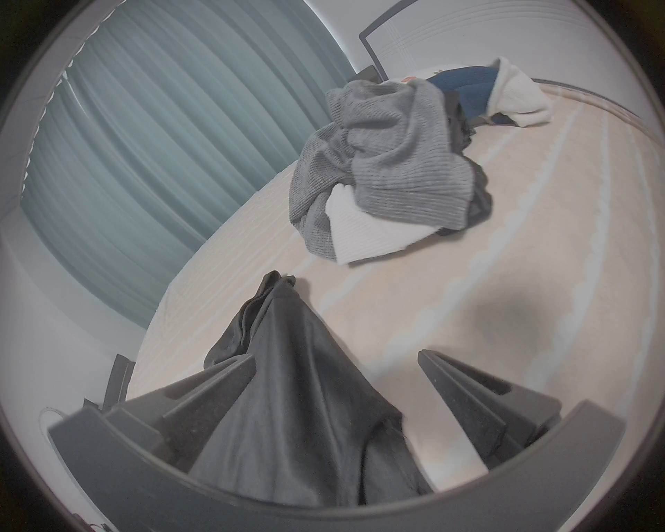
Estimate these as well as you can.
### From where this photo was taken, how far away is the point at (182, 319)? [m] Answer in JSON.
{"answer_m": 0.391}

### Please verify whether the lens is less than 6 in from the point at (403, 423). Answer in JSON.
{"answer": true}

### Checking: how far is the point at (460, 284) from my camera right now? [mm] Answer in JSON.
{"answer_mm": 109}

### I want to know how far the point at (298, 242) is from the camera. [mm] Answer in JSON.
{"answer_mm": 262}

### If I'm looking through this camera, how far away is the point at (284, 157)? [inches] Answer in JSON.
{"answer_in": 44.1}

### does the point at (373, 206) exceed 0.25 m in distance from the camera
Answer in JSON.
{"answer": false}

